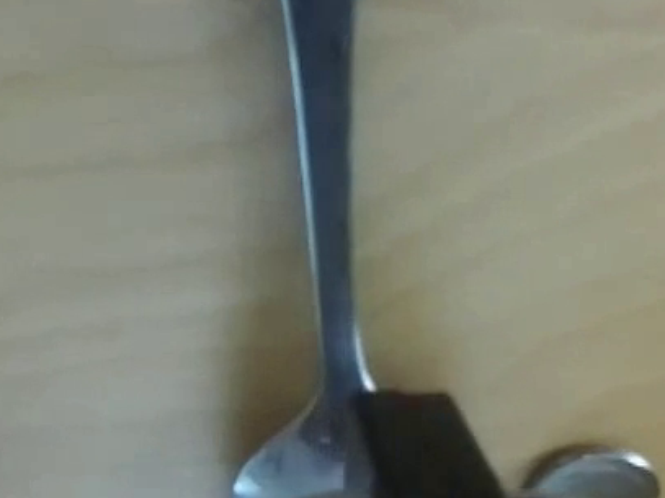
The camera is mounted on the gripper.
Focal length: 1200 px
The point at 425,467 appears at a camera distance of 5.6 inches.
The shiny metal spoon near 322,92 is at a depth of 7.3 inches.
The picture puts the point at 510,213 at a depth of 7.9 inches.
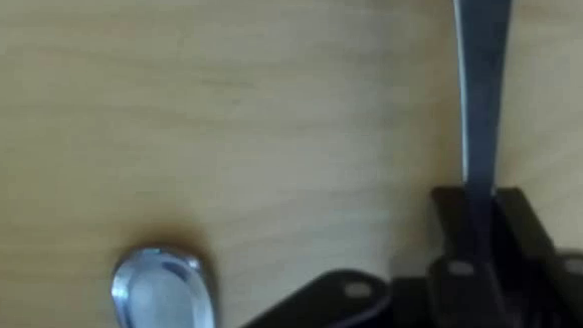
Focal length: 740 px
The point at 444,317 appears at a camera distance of 4.2 inches.
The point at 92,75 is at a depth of 6.9 inches.
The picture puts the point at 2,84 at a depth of 7.0 inches.
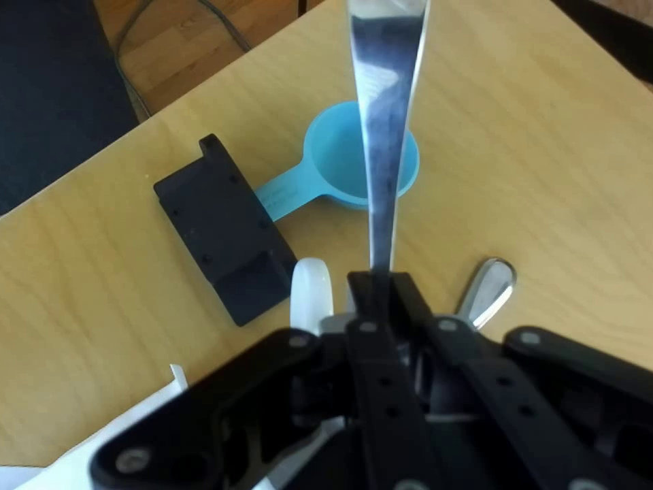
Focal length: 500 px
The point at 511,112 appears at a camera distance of 15.1 inches.
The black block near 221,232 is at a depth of 10.1 inches.
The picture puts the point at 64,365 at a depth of 10.3 inches.
